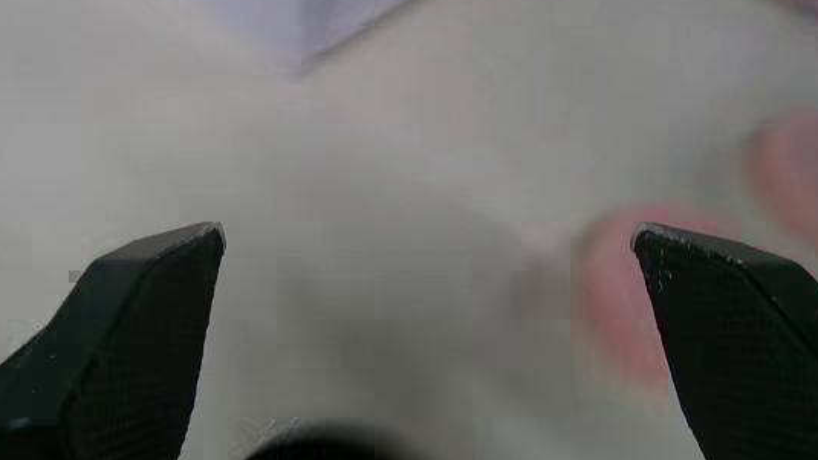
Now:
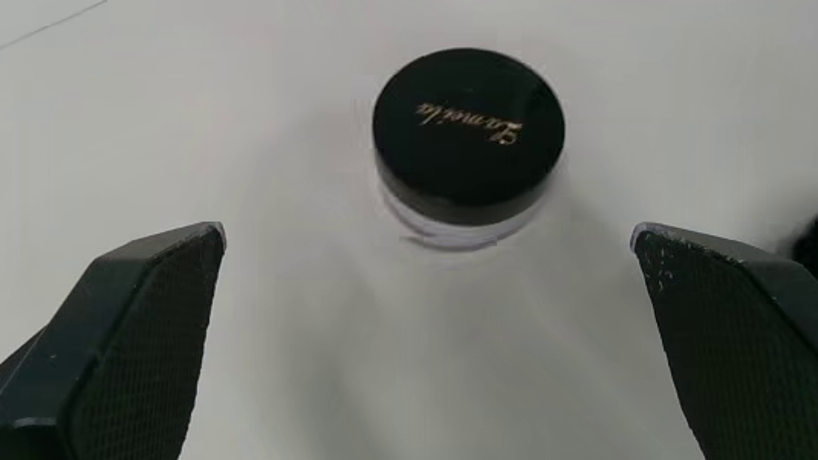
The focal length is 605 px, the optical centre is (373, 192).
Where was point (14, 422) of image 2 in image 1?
on the gripper
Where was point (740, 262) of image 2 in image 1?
on the gripper
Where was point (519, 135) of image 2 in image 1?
out of view
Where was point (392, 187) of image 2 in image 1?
out of view
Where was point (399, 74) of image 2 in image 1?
out of view
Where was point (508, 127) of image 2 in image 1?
out of view
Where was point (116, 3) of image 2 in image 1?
out of view
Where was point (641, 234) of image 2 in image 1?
on the gripper
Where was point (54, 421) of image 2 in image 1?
on the gripper
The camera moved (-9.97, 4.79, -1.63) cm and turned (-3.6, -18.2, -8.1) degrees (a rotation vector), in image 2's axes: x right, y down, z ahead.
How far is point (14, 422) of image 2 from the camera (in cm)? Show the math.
Match in image 1: it moves with the camera, so can't triangulate
Depth by eye ≈ 5.4 cm
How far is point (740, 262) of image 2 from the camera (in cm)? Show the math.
Match in image 1: it moves with the camera, so can't triangulate
Depth by eye ≈ 7.3 cm
